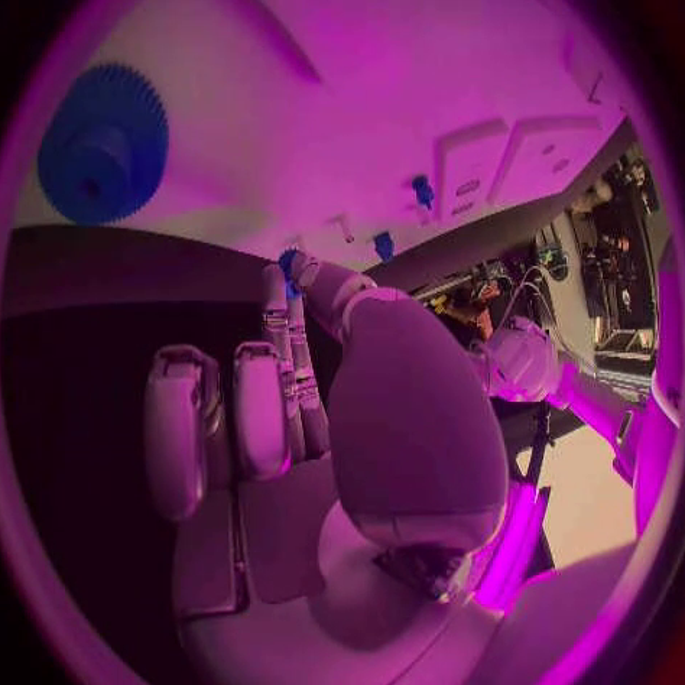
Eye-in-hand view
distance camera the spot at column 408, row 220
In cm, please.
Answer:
Around 18.7 centimetres.
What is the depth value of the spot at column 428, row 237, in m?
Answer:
Estimated at 0.242 metres.
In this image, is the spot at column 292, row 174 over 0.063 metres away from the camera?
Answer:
yep
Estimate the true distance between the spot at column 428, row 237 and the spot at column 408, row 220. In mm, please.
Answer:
Around 75 millimetres.
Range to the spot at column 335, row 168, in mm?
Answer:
That's 101 millimetres.
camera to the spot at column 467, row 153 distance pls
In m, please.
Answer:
The depth is 0.095 metres.
